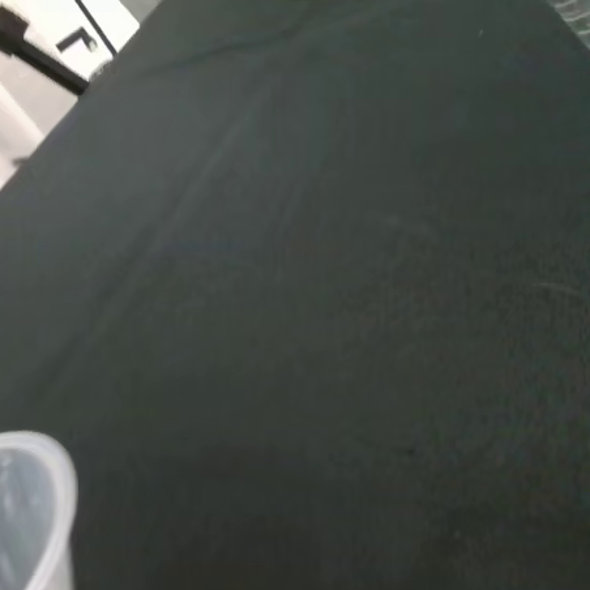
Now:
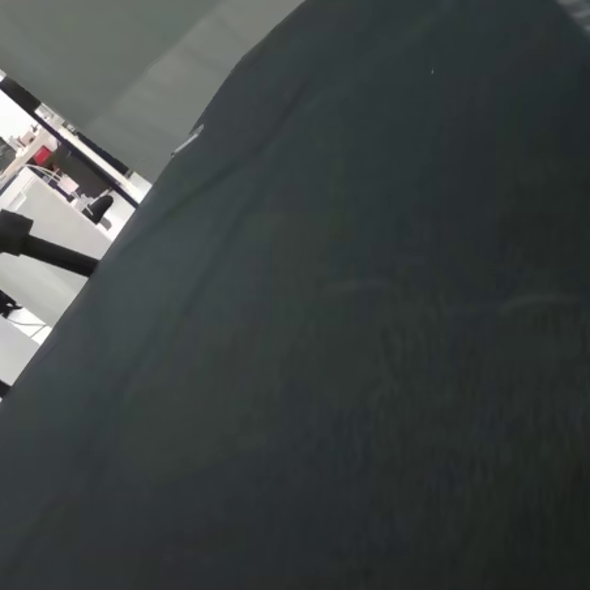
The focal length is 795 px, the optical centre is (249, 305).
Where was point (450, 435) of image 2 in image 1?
[484, 371]
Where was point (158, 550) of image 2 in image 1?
[214, 392]
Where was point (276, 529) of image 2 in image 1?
[330, 402]
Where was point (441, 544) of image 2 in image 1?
[472, 445]
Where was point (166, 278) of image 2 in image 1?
[186, 137]
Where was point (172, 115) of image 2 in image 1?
out of view
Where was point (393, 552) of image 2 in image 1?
[433, 441]
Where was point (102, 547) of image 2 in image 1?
[152, 377]
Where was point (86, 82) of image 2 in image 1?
out of view
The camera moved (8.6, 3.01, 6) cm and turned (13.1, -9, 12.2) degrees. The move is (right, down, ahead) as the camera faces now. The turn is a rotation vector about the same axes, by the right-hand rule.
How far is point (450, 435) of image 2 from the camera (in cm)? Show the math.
In image 1: (484, 371)
Lens distortion: small
With the camera's turn undone = (484, 371) rotated by (-13.1, 9, -12.2) degrees = (671, 498)
Disparity in x = 671 - 450 = 221 px
Pixels from centre = 671 - 249 = 422 px
Depth = (focal length * move right - pixels from centre * move ahead) / disparity = (795 * 8.6 - 422 * 6) / 221 = (6837 - 2532) / 221 = 4305 / 221 = 19.5 cm
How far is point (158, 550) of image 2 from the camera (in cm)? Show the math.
In image 1: (214, 392)
Lens distortion: small
With the camera's turn undone = (214, 392) rotated by (-13.1, 9, -12.2) degrees = (381, 577)
Disparity in x = 381 - 158 = 223 px
Pixels from centre = 381 - 249 = 132 px
Depth = (focal length * move right - pixels from centre * move ahead) / disparity = (795 * 8.6 - 132 * 6) / 223 = (6837 - 792) / 223 = 6045 / 223 = 27.1 cm
